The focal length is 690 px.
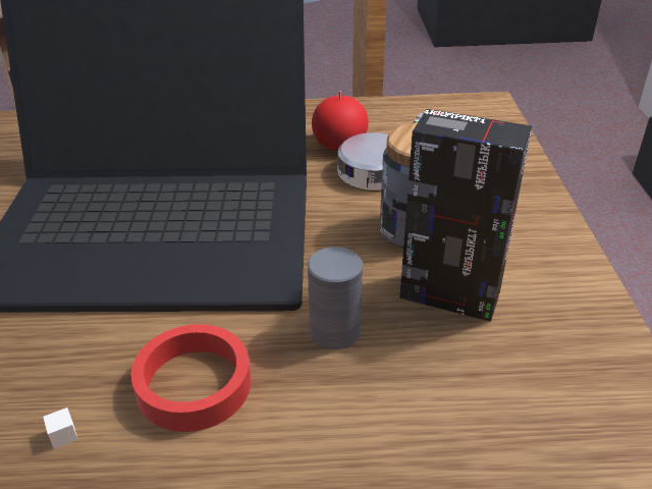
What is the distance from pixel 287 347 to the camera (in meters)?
0.612

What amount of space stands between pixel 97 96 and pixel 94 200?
12.0cm

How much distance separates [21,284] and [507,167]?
0.464m

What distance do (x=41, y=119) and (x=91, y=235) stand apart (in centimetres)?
17.4

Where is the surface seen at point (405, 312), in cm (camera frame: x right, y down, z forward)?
(7.4, 6.3, 64.7)

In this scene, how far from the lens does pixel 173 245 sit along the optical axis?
2.334 feet

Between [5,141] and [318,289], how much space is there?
1.876 feet

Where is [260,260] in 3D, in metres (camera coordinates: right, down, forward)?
(-0.066, 0.016, 0.690)

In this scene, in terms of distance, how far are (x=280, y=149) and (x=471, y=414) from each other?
39.0cm

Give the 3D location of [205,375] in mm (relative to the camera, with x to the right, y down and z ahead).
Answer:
(-103, 112, 587)

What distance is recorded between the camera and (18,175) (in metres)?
0.845

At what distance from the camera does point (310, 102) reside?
992 mm

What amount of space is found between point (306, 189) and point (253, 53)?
164 millimetres

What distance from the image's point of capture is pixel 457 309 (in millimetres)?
641

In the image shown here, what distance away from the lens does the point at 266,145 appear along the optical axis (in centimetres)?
80.4

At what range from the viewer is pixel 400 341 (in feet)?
2.024

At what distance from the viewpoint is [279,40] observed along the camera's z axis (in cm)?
76.8

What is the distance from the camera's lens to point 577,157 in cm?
267.1
